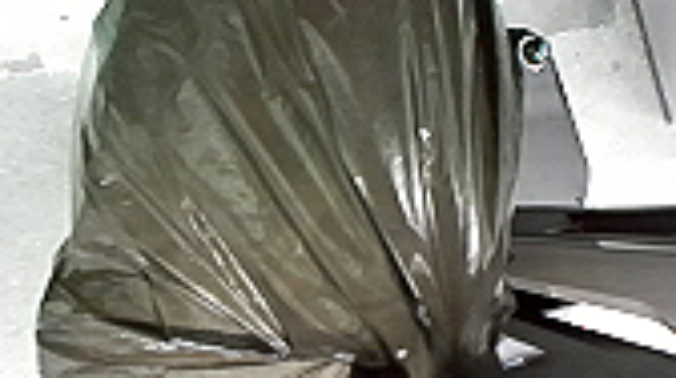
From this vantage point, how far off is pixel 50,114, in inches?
The depth is 23.9in.
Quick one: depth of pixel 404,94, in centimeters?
Close to 13.7cm.
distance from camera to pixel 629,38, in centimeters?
109.9cm.
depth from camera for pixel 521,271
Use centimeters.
Around 23.4cm.
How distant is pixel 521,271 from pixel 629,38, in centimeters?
Straight line: 126.1cm.
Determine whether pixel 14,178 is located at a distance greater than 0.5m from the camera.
yes
